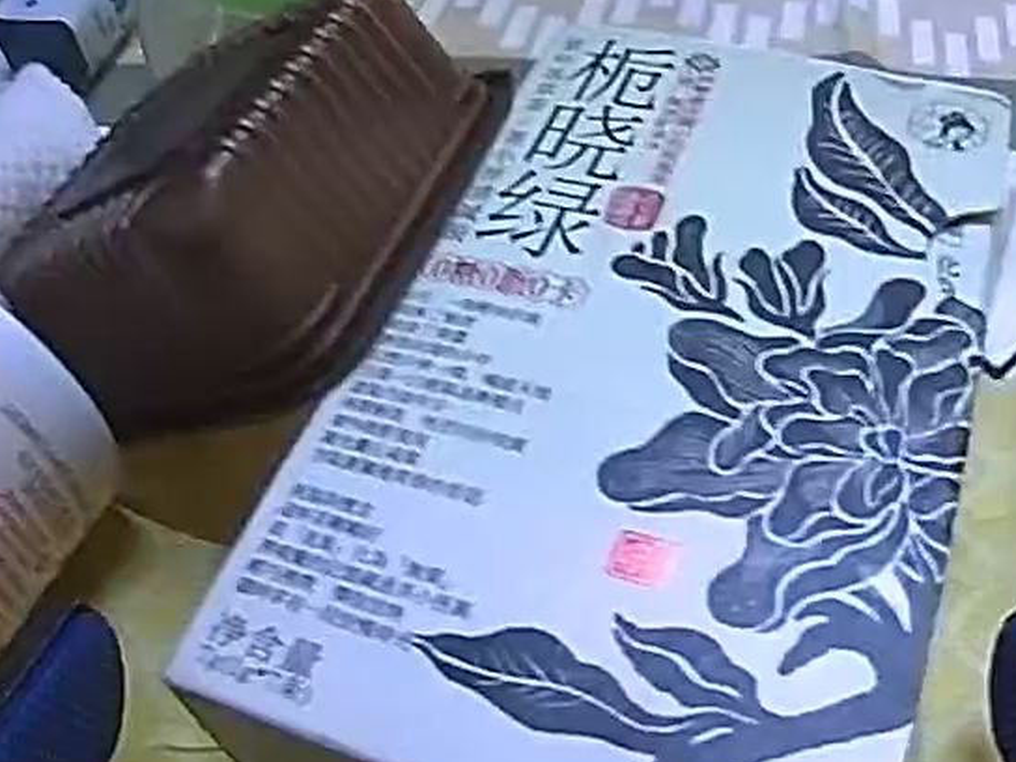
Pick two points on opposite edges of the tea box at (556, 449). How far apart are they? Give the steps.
Actual size: about 6.8 cm
Edges: (328, 396), (950, 541)
Size in pixels = sqrt((950 - 328)^2 + (541 - 396)^2) = 639 px
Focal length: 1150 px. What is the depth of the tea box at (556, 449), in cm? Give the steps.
Distance from the camera = focal length * actual size / size in pixels = 1150 * 6.8 / 639 = 12.2 cm
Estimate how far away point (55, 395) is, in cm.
12.8
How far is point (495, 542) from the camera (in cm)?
11.1
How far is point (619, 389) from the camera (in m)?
0.12
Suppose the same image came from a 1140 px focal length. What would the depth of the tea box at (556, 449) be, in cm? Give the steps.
Distance from the camera = focal length * actual size / size in pixels = 1140 * 6.8 / 639 = 12.1 cm
